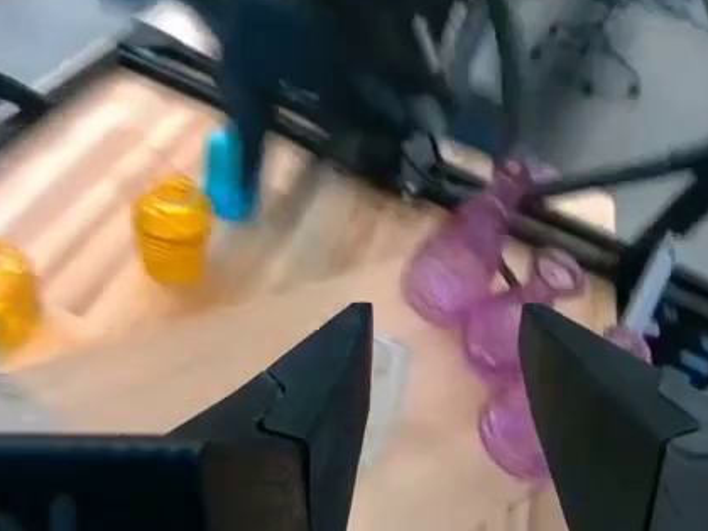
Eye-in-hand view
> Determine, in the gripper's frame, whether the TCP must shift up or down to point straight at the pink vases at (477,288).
down
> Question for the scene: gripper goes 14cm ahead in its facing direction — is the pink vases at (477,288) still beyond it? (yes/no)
yes
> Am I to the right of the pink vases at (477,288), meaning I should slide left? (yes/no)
no
